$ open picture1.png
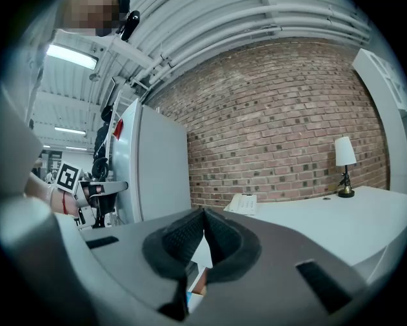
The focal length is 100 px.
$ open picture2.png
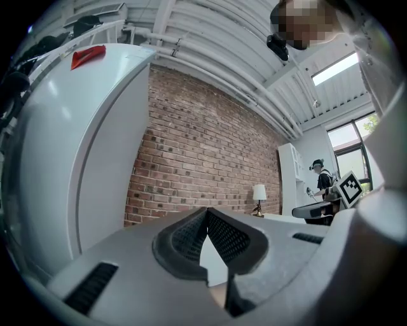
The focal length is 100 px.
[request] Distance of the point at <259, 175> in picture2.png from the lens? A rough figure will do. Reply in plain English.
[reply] 48 inches, roughly.
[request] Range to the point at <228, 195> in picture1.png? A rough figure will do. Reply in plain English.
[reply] It's about 31 inches away.
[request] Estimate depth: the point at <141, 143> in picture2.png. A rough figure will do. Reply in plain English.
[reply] Estimated at 27 inches.
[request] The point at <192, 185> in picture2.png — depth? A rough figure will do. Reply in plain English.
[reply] About 32 inches from the camera.
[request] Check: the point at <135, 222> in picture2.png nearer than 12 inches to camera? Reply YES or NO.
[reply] NO
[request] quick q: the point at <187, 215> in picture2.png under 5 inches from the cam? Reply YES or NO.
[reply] YES
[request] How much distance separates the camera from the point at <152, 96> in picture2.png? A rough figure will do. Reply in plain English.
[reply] The point at <152, 96> in picture2.png sits about 31 inches away.
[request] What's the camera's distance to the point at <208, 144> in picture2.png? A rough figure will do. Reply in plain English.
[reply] 38 inches, roughly.
